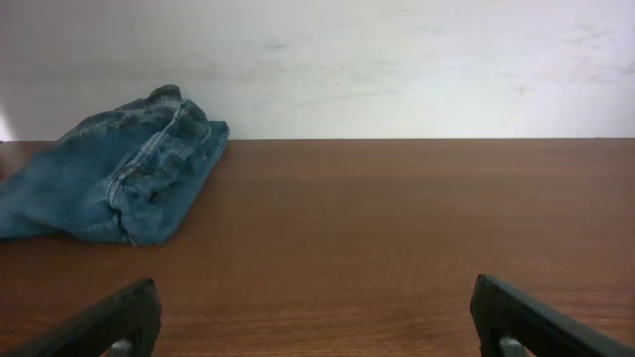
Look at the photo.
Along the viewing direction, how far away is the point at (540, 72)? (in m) about 0.588 meters
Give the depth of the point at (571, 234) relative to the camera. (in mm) about 387 millimeters
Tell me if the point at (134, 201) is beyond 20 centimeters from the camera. yes
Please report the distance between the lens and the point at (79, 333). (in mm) about 64 millimeters
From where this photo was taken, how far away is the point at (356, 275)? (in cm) about 32.5 centimeters
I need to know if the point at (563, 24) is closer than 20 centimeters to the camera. no
